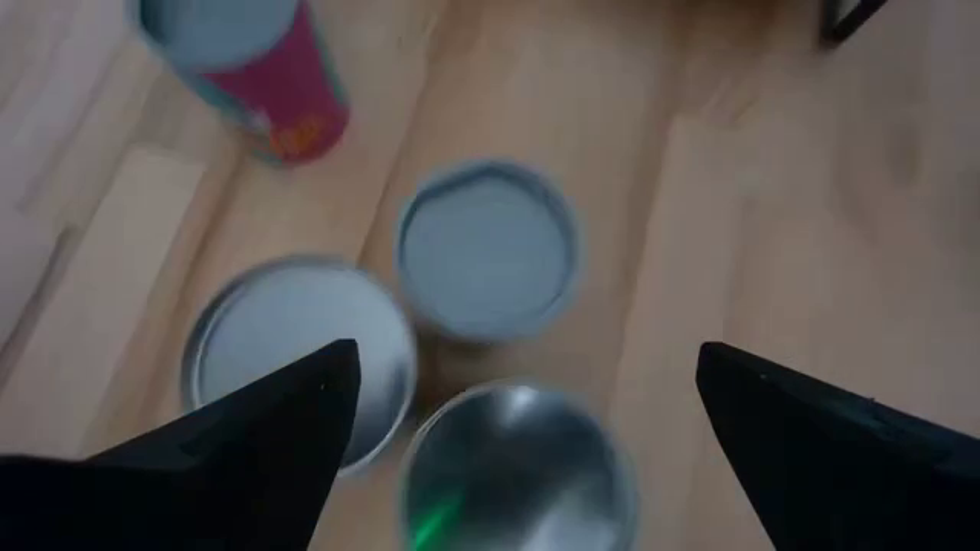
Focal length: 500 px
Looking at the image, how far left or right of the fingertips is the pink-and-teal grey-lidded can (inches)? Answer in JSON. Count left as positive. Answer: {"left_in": 4.1}
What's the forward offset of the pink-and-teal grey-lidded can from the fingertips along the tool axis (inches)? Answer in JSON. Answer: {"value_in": 4.1}
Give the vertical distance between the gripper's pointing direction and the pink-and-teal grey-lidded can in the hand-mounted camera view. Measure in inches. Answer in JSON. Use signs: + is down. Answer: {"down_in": -2.9}
